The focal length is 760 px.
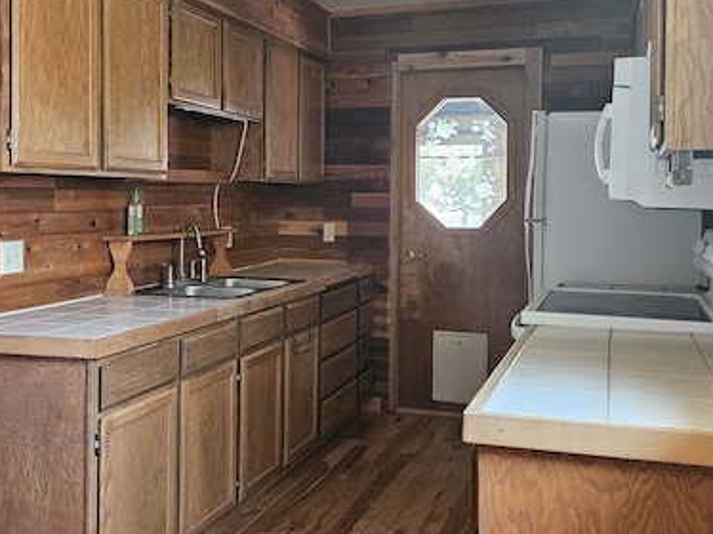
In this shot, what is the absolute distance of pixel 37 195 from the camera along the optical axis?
2.70 m

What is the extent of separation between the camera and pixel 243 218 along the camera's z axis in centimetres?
424

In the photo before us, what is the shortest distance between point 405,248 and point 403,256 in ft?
0.15

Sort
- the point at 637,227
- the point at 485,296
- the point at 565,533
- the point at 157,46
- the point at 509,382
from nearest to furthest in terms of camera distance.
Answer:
the point at 565,533 → the point at 509,382 → the point at 157,46 → the point at 637,227 → the point at 485,296

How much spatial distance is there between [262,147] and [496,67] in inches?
56.0

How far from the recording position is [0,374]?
2237 millimetres

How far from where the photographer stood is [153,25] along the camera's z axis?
2845 mm

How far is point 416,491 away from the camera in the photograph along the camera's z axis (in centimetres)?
345

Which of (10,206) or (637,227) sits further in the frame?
(637,227)

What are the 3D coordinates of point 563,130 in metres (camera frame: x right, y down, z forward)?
(0.98, -0.65, 3.58)

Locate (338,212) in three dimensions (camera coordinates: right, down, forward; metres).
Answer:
(-0.11, -0.33, 4.59)

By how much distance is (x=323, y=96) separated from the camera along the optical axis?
14.8 ft

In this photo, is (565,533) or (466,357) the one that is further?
(466,357)

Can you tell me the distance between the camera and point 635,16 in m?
3.64

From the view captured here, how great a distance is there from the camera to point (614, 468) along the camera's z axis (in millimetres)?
1350

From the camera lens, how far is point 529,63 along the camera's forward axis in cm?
414

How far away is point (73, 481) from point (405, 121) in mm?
2867

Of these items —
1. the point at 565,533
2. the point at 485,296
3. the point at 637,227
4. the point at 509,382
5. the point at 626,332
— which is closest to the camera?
the point at 565,533

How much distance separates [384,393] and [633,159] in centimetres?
262

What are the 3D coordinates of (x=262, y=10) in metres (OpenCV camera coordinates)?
(-0.47, -1.28, 3.70)

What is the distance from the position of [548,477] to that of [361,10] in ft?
11.8

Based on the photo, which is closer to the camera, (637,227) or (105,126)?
(105,126)

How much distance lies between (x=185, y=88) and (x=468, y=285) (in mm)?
2054
